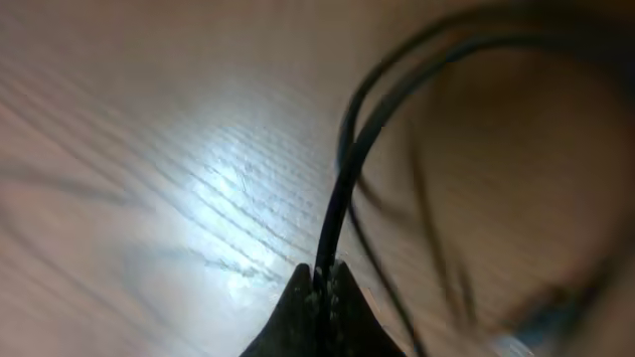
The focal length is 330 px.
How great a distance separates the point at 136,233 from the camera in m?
0.178

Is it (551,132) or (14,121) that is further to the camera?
(14,121)

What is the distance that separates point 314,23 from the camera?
0.462 ft

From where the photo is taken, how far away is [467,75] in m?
0.140

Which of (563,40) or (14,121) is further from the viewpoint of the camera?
(14,121)

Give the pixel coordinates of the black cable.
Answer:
[345, 171]

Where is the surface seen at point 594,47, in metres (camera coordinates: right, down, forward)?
(0.112, -0.053, 0.132)

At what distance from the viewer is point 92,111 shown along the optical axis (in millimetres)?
162

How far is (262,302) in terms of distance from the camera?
0.180 meters

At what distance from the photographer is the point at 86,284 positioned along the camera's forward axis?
0.191 m

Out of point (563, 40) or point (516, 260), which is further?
point (516, 260)

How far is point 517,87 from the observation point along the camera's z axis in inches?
5.46

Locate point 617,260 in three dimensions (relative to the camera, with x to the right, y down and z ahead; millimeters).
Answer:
(140, 39, 153)

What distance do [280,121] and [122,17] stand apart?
3.44 inches

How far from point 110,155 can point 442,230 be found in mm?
173

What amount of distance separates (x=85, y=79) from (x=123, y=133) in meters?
0.031

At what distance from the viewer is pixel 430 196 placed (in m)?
0.155

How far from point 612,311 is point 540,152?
0.295ft
